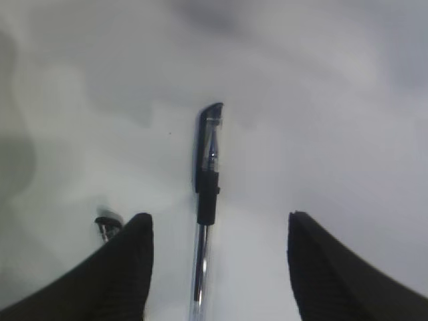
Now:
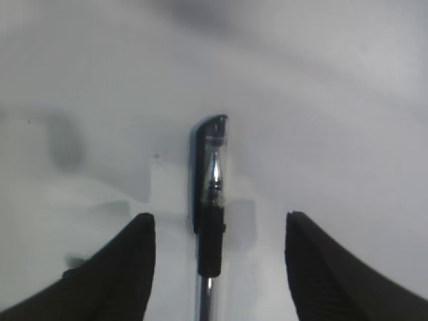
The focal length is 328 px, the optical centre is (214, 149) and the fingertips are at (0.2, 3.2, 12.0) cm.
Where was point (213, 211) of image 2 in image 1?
[210, 174]
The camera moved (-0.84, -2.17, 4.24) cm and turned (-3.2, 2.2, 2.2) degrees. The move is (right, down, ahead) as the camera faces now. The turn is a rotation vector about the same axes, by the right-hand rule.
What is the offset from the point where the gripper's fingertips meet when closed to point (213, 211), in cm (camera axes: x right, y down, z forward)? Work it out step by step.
In image 1: (210, 174)
Lens distortion: small
With the camera's turn undone = (210, 174) rotated by (3.2, -2.2, -2.2) degrees = (198, 156)
Disparity in y = 156 − 211 = -55 px
Pixels from centre = 156 − 149 = 7 px
Depth = (focal length × move down − pixels from centre × move ahead) ÷ disparity = (328 × (-2.17) − 7 × 4.24) ÷ (-55) = (-711.76 − 29.68) ÷ (-55) = -741.44 ÷ (-55) = 13.5 cm
Right of the camera = (x − centre x) × depth ÷ focal length = (213 − 214) × 13.5 ÷ 328 = 0.0 cm
Down from the camera = (y − centre y) × depth ÷ focal length = (211 − 149) × 13.5 ÷ 328 = 2.6 cm
From the fingertips = (right, down, depth) − fingertips = (0.0, 2.6, 13.5) − (0.2, 3.2, 12.0) = (-0.2, -0.6, 1.5) cm
Between the fingers? no
